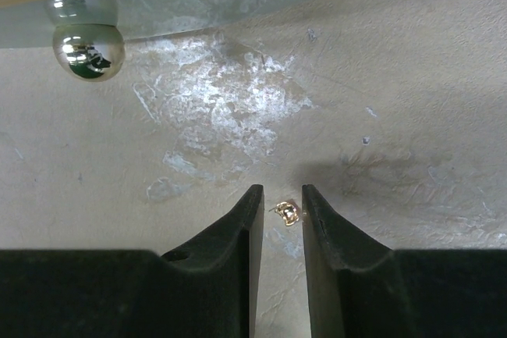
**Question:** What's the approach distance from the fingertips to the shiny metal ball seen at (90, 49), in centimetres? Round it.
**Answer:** 2 centimetres

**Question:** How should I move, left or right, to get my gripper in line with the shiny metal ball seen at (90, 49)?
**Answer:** left

